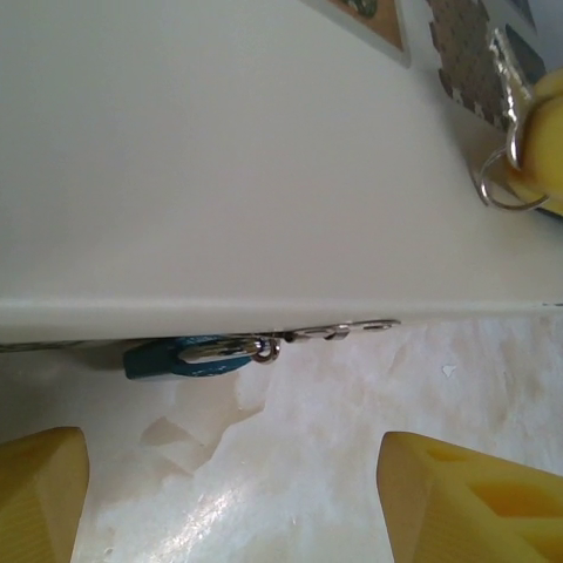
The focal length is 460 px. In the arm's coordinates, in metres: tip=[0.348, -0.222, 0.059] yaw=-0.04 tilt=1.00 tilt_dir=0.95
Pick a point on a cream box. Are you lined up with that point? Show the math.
Cream box: at (167, 175)
Where the gripper would land if lowered vertically: (130, 449)
Offset right in the image ≈ -0.043 m, after correcting for the viewing angle (in raw pixels, the point is right of the landing spot)
Offset up in the image ≈ 0.028 m
Image right, in the arm's axes = (cos(yaw), sin(yaw)) = (cos(-0.04), sin(-0.04)) = (0.999, -0.040)
Image up, in the arm's axes = (-sin(yaw), cos(yaw)) = (0.040, 0.999)
Move = offset right · image right + offset up · image up = -0.043 · (0.999, -0.040) + 0.028 · (0.040, 0.999) = (-0.042, 0.030) m
Target = tip + move = (0.348, -0.222) + (-0.042, 0.030) = (0.306, -0.192) m
Length of the move = √((-0.042)² + 0.030²) = 0.052 m
Lined up (within 0.02 m)? 0.052 ≥ 0.02, so no
